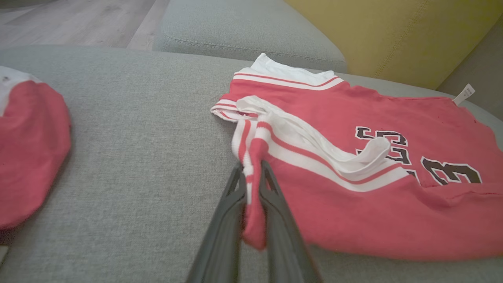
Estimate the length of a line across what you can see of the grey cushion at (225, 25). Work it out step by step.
True span ≈ 50.3 cm
Endpoints: (163, 18), (326, 38)
Span in pixels = √((326 − 163)² + (38 − 18)²) = 164 px
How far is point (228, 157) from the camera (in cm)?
16.7
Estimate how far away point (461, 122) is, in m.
0.270
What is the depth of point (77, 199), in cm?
12.2
